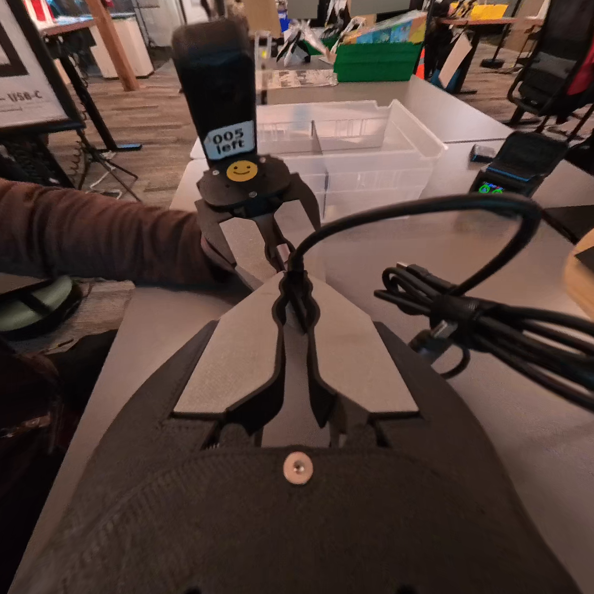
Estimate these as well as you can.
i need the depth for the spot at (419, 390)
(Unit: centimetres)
7.0 centimetres

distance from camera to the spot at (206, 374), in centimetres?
7.3 centimetres

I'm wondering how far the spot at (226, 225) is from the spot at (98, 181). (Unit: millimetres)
2650 millimetres

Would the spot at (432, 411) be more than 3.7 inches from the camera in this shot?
no

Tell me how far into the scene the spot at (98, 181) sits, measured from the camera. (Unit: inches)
81.9 inches

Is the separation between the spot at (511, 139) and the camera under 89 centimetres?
yes

